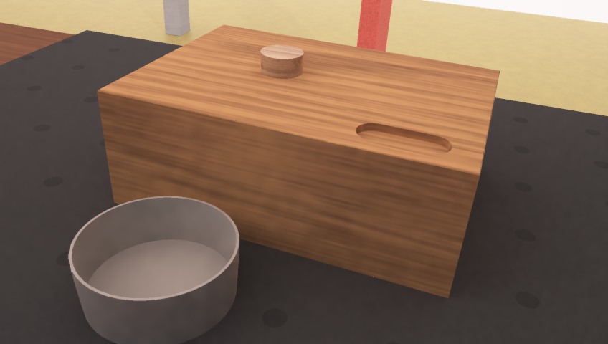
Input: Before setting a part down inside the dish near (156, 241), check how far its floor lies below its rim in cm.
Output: 2.7
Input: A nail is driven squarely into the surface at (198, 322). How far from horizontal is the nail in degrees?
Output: 4
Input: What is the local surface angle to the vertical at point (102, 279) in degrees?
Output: 90
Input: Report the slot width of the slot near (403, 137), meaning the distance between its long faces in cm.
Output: 2.0
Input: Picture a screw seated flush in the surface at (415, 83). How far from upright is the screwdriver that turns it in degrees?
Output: 0
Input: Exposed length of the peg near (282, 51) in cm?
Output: 1.2
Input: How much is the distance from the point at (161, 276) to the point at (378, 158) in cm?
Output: 12.3
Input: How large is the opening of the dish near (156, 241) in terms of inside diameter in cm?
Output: 7.4
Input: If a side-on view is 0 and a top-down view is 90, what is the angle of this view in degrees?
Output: 31
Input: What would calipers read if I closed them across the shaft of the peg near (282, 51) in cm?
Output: 2.6
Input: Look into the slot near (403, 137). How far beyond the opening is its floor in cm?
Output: 0.4
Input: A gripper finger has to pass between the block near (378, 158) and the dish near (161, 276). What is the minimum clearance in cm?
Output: 1.4
